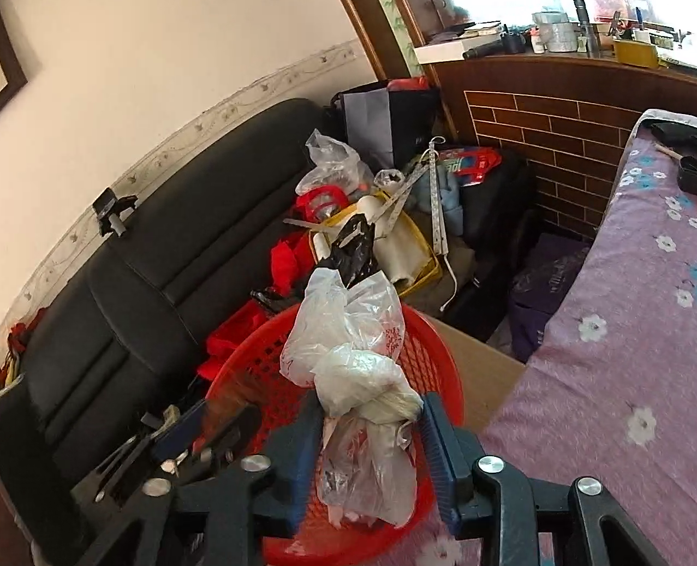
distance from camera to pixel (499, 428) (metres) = 0.18
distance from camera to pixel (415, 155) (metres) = 1.02
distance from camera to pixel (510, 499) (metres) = 0.06
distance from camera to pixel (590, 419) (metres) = 0.15
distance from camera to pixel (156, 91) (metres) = 0.91
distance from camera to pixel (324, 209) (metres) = 0.91
